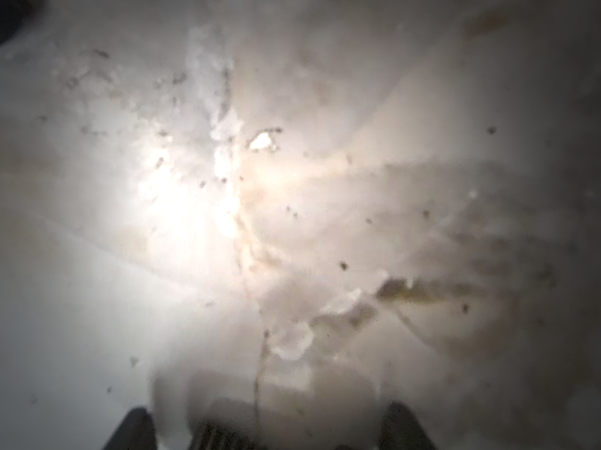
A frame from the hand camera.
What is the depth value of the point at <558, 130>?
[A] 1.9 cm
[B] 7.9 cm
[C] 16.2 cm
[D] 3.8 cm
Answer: [B]
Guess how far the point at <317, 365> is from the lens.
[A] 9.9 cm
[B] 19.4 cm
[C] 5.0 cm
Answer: [A]
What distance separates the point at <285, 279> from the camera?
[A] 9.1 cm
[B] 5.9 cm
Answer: [A]
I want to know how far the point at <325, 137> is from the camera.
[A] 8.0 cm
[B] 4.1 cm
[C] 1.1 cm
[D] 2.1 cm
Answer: [A]
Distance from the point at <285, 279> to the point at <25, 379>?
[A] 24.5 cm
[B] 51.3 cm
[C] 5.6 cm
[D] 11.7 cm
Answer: [C]
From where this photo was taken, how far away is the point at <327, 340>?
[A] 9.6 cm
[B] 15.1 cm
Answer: [A]
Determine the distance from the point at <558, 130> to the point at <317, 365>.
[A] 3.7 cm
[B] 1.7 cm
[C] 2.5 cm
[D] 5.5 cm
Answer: [D]
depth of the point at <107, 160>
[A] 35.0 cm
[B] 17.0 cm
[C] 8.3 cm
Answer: [C]
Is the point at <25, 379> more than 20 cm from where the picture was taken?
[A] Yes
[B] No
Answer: [B]
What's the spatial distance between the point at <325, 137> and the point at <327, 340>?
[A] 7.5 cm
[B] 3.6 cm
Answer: [B]
